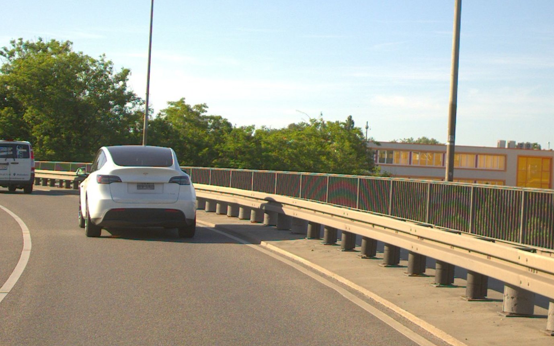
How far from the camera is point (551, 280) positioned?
10728 millimetres

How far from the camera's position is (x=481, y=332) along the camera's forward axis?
1145 centimetres

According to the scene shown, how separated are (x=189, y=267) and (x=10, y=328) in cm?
648

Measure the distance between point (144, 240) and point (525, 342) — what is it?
42.8 ft

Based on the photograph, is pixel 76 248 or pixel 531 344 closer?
pixel 531 344

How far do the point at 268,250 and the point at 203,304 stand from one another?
7420 mm

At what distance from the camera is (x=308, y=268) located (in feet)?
59.3

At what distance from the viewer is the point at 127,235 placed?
949 inches

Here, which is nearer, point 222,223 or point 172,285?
point 172,285

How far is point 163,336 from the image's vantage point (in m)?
11.3

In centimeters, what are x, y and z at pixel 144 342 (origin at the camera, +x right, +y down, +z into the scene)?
(-105, 134, 1094)

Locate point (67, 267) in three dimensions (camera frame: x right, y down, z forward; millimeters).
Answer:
(-2702, 1206, 17783)

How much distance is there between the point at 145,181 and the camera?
75.6ft

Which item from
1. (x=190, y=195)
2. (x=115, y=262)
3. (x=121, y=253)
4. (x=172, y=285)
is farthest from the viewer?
(x=190, y=195)

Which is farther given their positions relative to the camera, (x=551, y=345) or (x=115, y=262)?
(x=115, y=262)

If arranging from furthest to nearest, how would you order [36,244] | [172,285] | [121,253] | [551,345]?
[36,244] → [121,253] → [172,285] → [551,345]

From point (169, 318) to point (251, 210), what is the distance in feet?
58.9

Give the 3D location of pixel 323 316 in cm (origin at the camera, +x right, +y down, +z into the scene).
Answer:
(44, 134, 1293)

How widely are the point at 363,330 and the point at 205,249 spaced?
31.1ft

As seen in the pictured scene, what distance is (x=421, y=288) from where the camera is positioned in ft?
48.8

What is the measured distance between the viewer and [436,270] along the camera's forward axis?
54.8 ft

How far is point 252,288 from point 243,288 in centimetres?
11

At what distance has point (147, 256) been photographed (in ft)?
63.8
